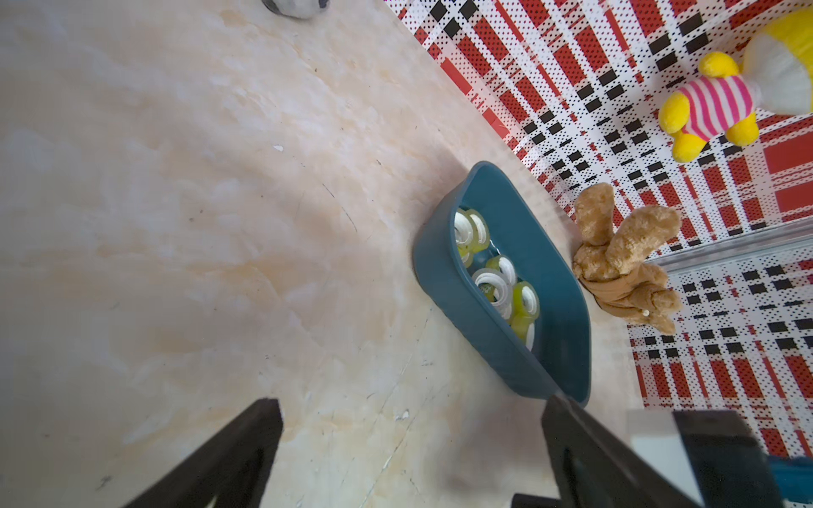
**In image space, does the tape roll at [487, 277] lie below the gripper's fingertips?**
No.

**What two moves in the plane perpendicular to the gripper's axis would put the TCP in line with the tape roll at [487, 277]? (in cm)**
Right: 8.6cm, down: 7.9cm.

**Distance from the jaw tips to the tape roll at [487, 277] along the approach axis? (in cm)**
About 20.6cm.

